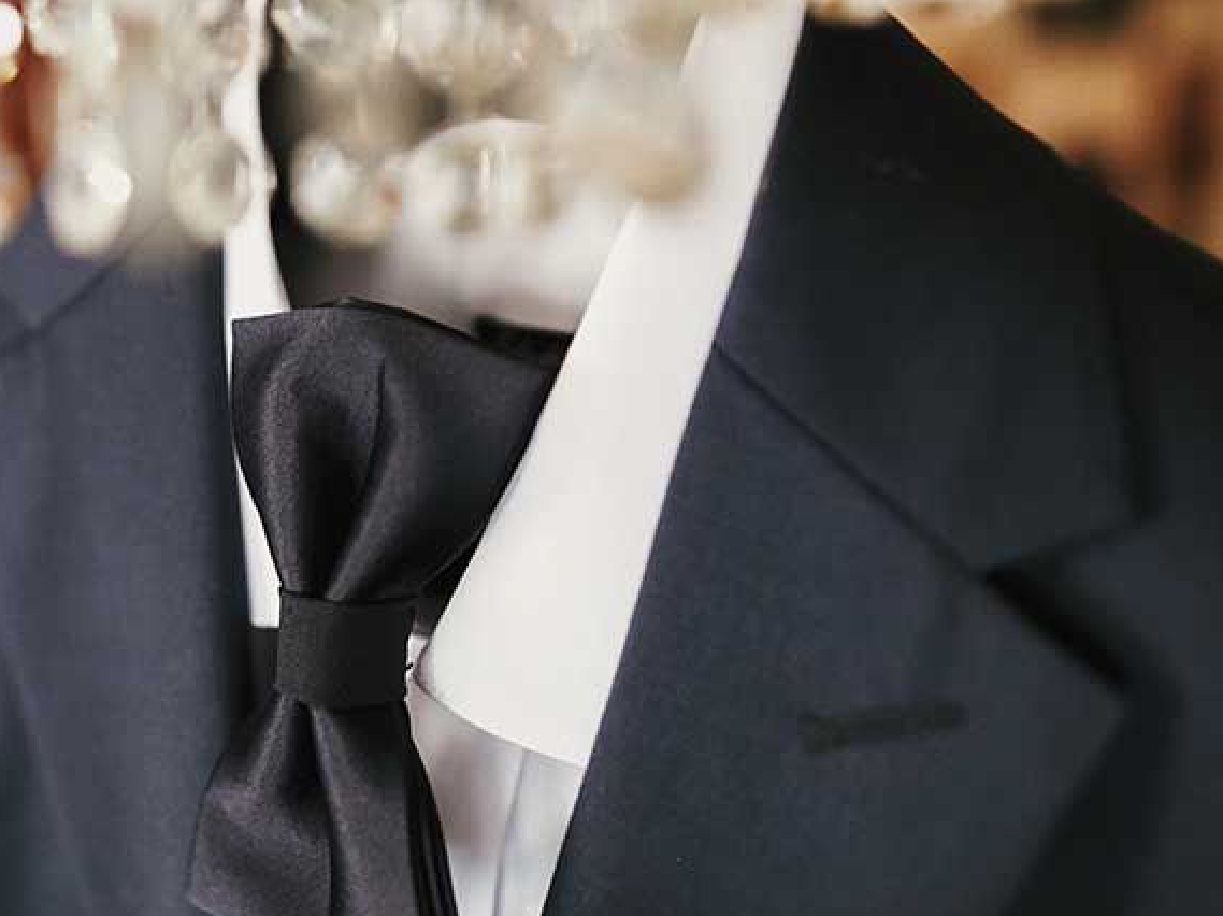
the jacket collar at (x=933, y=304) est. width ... 58 millimetres
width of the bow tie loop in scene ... 21 millimetres
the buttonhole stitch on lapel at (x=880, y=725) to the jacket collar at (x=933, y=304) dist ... 68 millimetres
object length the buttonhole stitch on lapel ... 26 millimetres
